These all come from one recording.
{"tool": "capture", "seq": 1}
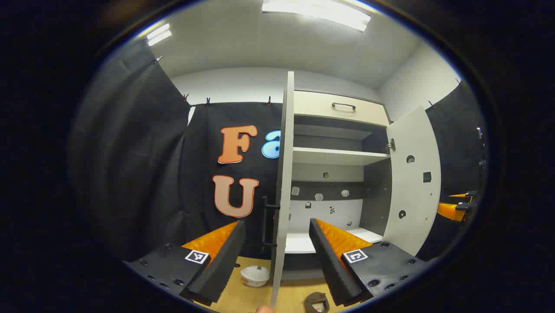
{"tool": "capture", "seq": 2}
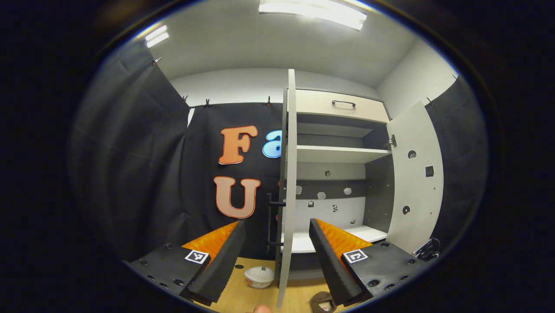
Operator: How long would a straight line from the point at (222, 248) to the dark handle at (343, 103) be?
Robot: around 71.4 cm
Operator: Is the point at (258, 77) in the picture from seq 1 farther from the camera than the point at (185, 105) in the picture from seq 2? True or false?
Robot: true
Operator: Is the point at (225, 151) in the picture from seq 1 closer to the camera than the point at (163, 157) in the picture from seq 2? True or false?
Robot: false
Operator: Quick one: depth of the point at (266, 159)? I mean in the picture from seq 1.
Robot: around 93.6 cm
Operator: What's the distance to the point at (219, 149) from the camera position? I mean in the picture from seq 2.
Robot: around 95.9 cm
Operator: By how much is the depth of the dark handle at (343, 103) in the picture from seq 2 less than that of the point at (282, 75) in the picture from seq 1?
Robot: 129.8 cm
